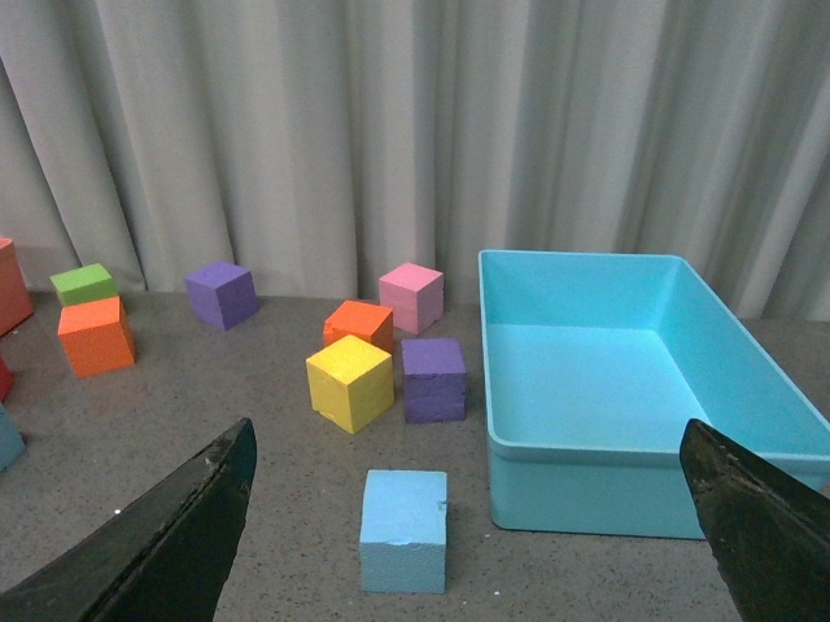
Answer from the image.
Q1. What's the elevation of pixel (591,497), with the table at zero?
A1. 5.1 centimetres

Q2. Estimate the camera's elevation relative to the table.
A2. 34.5 centimetres

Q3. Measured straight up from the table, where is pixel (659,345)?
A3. 0.0 centimetres

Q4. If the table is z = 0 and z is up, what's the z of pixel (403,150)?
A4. 20.4 centimetres

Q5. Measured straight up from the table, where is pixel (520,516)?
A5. 2.2 centimetres

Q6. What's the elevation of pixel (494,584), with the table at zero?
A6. 0.0 centimetres

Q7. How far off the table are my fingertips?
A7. 27.5 centimetres

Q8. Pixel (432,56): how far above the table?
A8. 30.6 centimetres

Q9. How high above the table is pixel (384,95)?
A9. 26.5 centimetres

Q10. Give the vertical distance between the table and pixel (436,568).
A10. 2.9 centimetres

